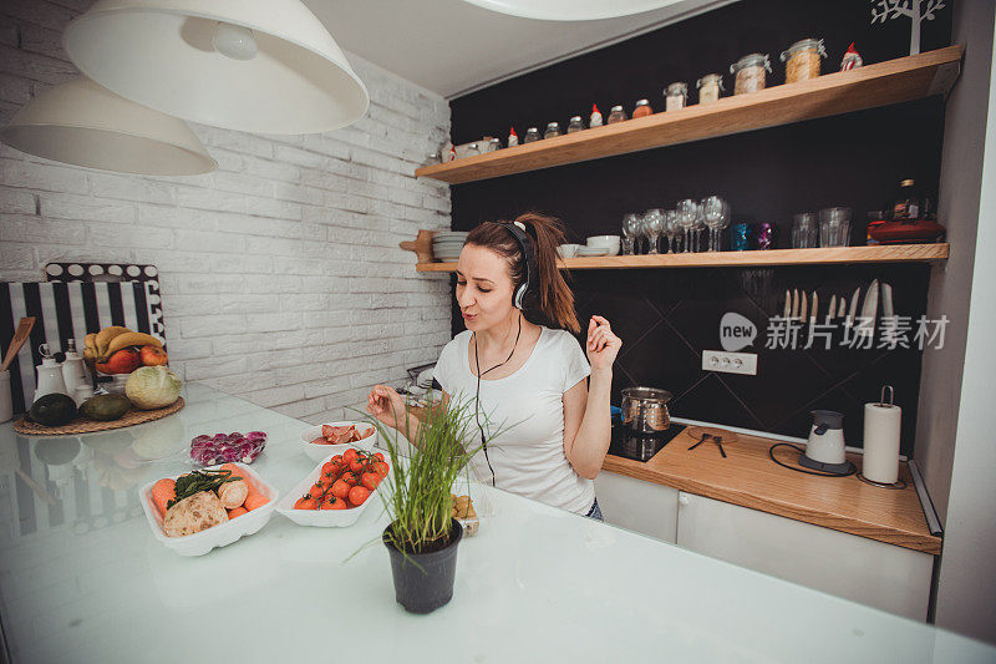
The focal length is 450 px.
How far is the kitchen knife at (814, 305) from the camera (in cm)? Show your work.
Edges: (815, 291), (813, 323)
Actual size across the view ~ 13.2 cm
Size in pixels = sqrt((815 - 813)**2 + (323 - 291)**2) = 32 px
Distance = focal length * actual size / size in pixels = 450 * 13.2 / 32 = 185.6 cm
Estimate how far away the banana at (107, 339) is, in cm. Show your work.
Edges: (123, 327), (94, 356)
Actual size across the view ~ 13.8 cm
Size in pixels = sqrt((123 - 94)**2 + (356 - 327)**2) = 41 px
Distance = focal length * actual size / size in pixels = 450 * 13.8 / 41 = 151.5 cm
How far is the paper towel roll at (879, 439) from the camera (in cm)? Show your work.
Edges: (883, 403), (880, 484)
Actual size across the view ~ 26.6 cm
Size in pixels = sqrt((883 - 880)**2 + (484 - 403)**2) = 81 px
Distance = focal length * actual size / size in pixels = 450 * 26.6 / 81 = 147.8 cm
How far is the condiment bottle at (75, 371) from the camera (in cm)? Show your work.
Edges: (67, 339), (77, 388)
Actual size across the view ~ 16.1 cm
Size in pixels = sqrt((77 - 67)**2 + (388 - 339)**2) = 50 px
Distance = focal length * actual size / size in pixels = 450 * 16.1 / 50 = 144.9 cm
